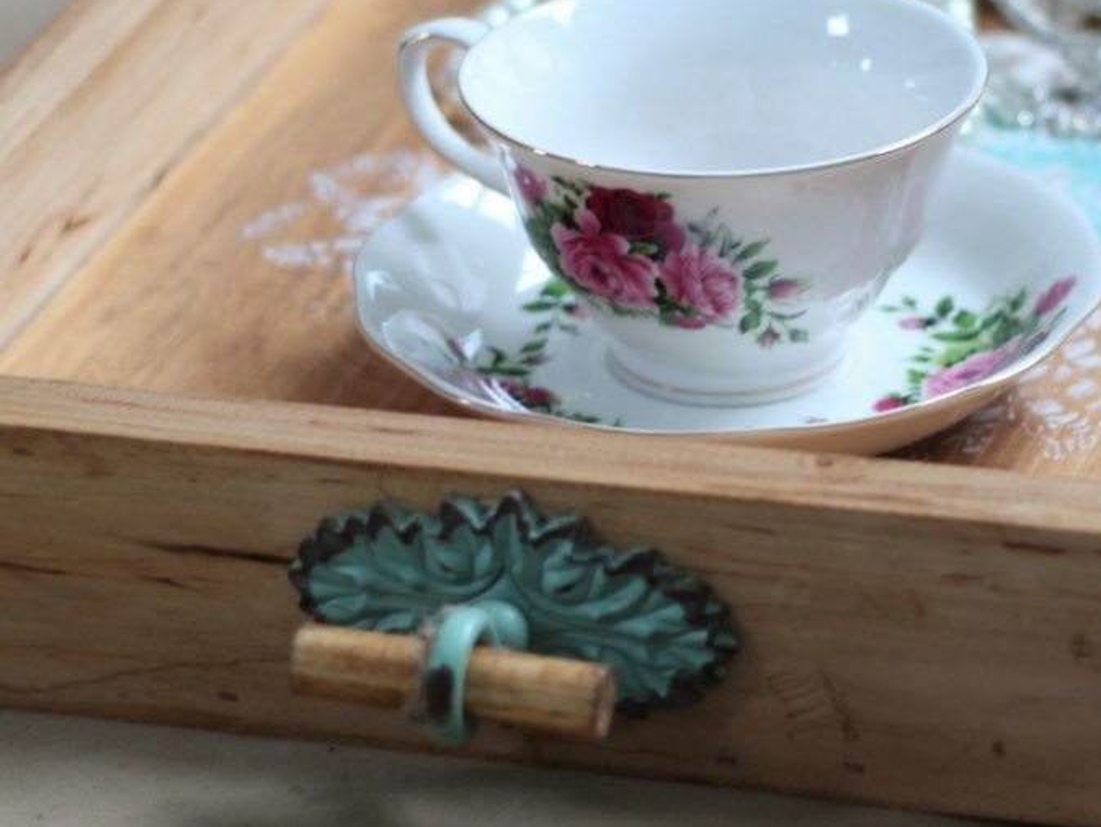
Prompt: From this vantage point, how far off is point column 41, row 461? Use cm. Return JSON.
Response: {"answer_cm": 64.3}

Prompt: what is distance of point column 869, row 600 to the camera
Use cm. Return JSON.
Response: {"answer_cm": 61.8}

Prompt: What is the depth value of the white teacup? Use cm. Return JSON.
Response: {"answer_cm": 73.3}

